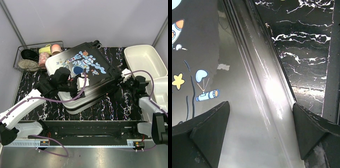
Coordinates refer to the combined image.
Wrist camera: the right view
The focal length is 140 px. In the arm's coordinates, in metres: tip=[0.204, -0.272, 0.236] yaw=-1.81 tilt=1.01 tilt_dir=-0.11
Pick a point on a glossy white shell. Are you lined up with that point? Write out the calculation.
Glossy white shell: pixel (254, 108)
Where the gripper would land, going straight down: (260, 106)
Gap right in the picture: about -0.005 m
Gap up in the picture: about -0.002 m
Picture right, in the arm's axes = (cos(yaw), sin(yaw)) = (cos(-1.81), sin(-1.81)) = (-0.237, -0.972)
Picture up, in the arm's axes = (-sin(yaw), cos(yaw)) = (0.972, -0.237)
Move = gap right * picture right + gap up * picture up = -0.005 * (-0.237, -0.972) + (-0.002) * (0.972, -0.237) = (-0.001, 0.005) m
Target = tip + move = (0.204, -0.272) + (-0.001, 0.005) = (0.203, -0.267) m
Distance to move = sqrt((-0.001)^2 + 0.005^2) = 0.005 m
Lined up (within 0.02 m)? 0.005 < 0.02, so yes
